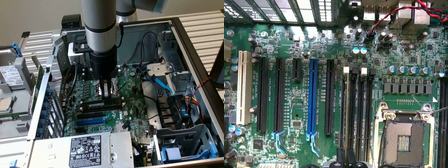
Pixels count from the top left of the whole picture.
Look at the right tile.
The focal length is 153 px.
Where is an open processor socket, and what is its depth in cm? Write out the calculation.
Location: (402, 141)
Edges: (374, 139), (433, 141)
Size in the image = √((433 − 374)² + (141 − 139)²) = 59 px
Physical size ≈ 7.7 cm
Distance from the camera = focal length × physical size ÷ size in the image = 153 × 7.7 ÷ 59 = 20.0 cm
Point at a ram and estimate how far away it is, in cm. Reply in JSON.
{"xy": [346, 109], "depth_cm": 19.0}
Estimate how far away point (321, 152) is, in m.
0.191
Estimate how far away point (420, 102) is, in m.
0.192
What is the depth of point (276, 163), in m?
0.190
